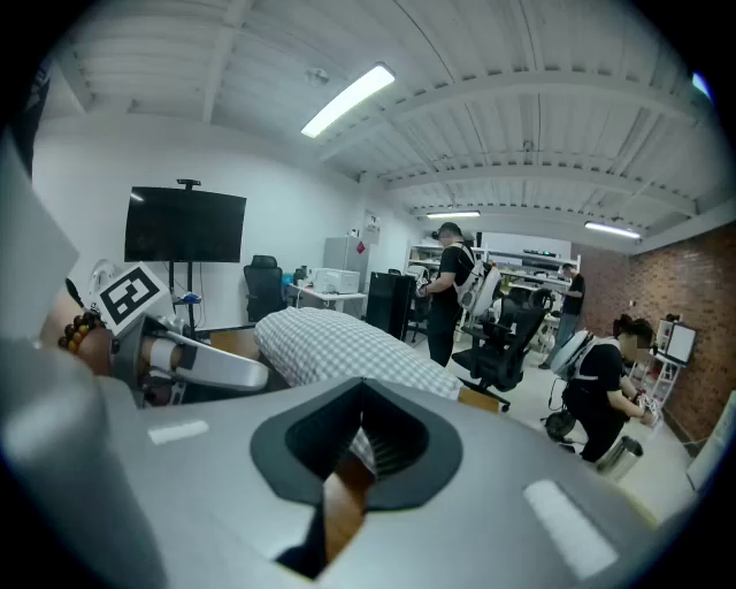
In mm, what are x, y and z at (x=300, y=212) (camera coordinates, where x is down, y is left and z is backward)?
(-1044, 892, -2238)

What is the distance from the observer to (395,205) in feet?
11.479

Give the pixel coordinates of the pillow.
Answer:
(335,346)

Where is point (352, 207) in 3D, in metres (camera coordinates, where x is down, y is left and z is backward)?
(-1.370, 0.228, -2.843)

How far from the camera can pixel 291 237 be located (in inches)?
86.46

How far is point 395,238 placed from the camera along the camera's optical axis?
11.907 feet

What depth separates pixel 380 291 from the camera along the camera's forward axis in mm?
1915

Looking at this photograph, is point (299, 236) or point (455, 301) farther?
point (299, 236)

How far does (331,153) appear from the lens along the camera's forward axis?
210.3 cm

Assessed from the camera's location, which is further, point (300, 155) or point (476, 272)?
point (300, 155)

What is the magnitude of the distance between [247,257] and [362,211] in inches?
75.06

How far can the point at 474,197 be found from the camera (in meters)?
3.031

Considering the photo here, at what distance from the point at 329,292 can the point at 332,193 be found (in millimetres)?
1719

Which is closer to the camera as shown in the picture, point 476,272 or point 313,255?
point 476,272

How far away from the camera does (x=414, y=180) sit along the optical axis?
111.38 inches

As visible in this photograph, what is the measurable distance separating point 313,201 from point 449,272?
6.807ft

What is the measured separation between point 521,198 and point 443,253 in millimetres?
2954

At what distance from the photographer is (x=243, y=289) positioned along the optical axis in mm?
1855
